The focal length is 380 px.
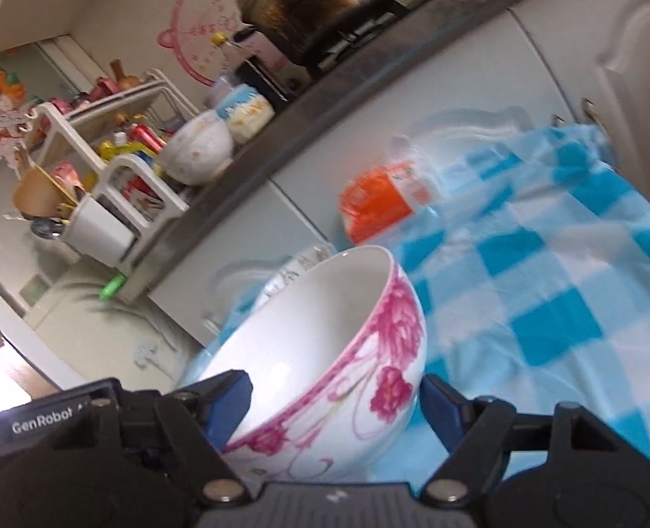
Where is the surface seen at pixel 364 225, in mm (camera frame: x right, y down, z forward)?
(47, -46, 447)

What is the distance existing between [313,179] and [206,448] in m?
0.483

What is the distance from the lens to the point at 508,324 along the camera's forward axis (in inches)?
9.39

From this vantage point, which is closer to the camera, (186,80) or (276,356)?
(276,356)

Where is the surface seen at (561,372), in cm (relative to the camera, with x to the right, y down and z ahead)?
(13.7, 6.0, 18.2)

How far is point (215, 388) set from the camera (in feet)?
0.363

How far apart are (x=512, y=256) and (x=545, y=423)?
23.7cm

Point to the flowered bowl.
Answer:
(320,325)

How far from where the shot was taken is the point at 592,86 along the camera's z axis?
36.2 cm

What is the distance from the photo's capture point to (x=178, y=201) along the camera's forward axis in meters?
0.584

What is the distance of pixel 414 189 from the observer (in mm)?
410

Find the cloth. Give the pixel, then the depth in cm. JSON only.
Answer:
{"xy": [566, 289], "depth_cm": 22.1}

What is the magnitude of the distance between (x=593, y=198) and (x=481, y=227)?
0.382ft

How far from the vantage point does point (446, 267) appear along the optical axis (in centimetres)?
34.1

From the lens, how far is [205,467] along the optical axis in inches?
2.36

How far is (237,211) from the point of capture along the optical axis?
1.886 ft

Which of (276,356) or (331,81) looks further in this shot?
(331,81)

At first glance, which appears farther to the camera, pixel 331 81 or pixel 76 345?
pixel 76 345

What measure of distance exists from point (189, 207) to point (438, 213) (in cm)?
37.3

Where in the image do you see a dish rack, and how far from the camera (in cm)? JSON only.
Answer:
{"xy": [104, 177], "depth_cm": 57.5}
